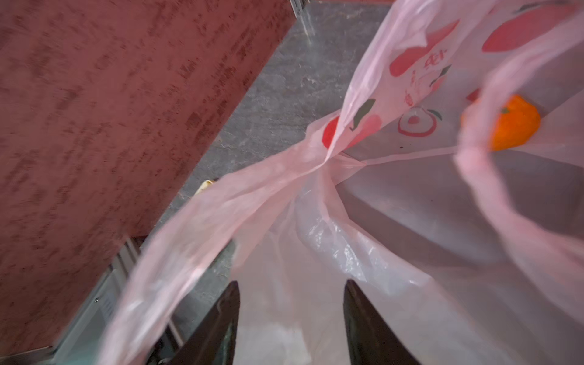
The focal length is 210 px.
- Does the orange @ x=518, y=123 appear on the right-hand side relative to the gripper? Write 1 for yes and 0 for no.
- 1
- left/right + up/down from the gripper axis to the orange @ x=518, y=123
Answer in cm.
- Right by 24.8 cm; up by 3.7 cm.
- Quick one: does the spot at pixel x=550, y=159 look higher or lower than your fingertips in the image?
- Higher.
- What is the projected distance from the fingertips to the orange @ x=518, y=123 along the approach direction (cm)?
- About 15.5 cm.
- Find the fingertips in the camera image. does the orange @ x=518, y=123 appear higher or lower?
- Higher.
